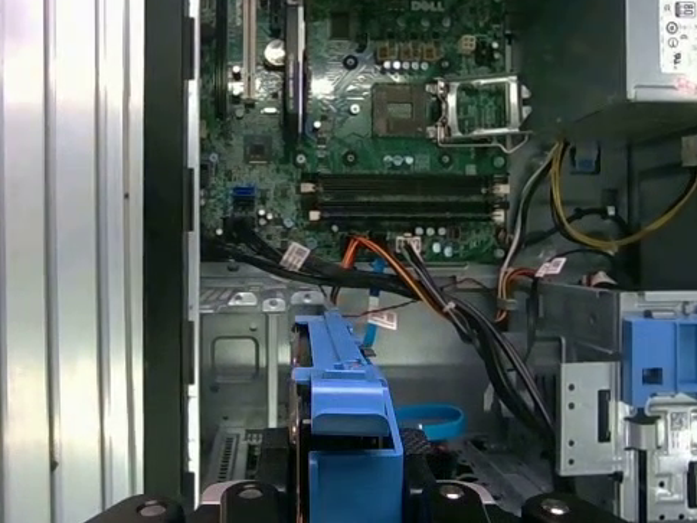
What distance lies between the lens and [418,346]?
0.474 metres

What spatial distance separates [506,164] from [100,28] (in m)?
0.340

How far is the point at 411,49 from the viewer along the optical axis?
0.444m

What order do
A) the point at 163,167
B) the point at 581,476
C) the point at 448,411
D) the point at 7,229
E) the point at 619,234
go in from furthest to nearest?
the point at 619,234, the point at 7,229, the point at 581,476, the point at 448,411, the point at 163,167

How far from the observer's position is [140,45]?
1.424 ft

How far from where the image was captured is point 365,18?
1.441 ft

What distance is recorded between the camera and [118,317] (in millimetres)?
438

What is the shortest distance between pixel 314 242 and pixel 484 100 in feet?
0.575

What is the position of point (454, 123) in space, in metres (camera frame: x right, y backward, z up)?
(0.081, -0.444, 0.107)

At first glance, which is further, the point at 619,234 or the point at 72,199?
the point at 619,234

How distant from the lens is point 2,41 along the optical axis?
1.377ft

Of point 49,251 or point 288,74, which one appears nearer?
point 288,74

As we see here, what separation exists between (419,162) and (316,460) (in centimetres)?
34.8

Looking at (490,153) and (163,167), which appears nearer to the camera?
(163,167)

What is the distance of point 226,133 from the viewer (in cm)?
42.7

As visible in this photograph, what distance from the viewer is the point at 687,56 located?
1.065ft

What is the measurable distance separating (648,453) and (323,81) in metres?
0.323

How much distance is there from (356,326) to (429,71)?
20.7cm

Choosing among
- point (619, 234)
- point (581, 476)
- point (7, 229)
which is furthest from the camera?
point (619, 234)

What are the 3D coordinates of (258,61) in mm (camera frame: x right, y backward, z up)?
(-69, -426, 153)

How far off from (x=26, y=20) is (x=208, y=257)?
0.787 ft

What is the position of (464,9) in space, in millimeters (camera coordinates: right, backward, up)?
(91, -450, 199)

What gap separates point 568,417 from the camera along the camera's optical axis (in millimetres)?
317
